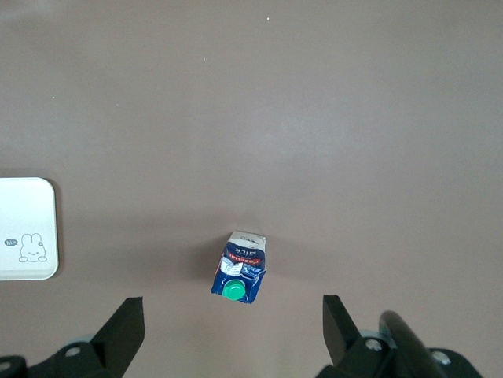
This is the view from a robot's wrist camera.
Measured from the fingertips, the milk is 12 inches away.
